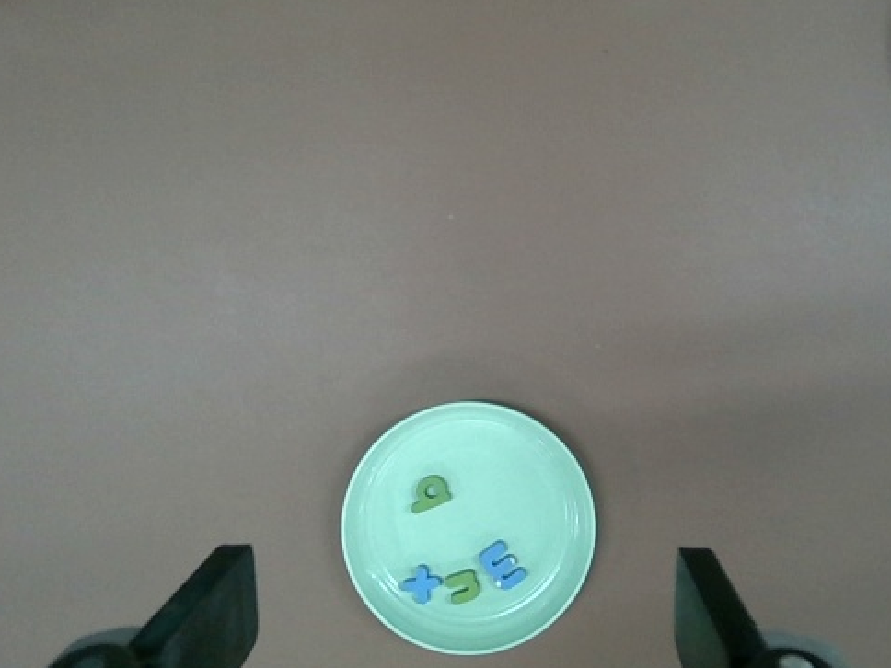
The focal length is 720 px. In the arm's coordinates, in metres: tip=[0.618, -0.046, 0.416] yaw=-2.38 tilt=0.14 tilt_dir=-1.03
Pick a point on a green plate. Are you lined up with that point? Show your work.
Green plate: pixel (470, 505)
Spot straight below the gripper: (484, 419)
Error right in the image ≈ -0.013 m
Error up in the image ≈ -0.070 m
Image right, in the arm's axes = (cos(yaw), sin(yaw)) = (cos(-2.38), sin(-2.38)) = (-0.724, -0.690)
Image up, in the arm's axes = (-sin(yaw), cos(yaw)) = (0.690, -0.724)
Move = error right · image right + error up · image up = -0.013 · (-0.724, -0.690) + (-0.070) · (0.690, -0.724) = (-0.039, 0.060) m
New position = tip + move = (0.618, -0.046) + (-0.039, 0.060) = (0.579, 0.014) m
Length of the move = √((-0.039)² + 0.060²) = 0.072 m
Lined up (within 0.02 m)? 0.072 ≥ 0.02, so no
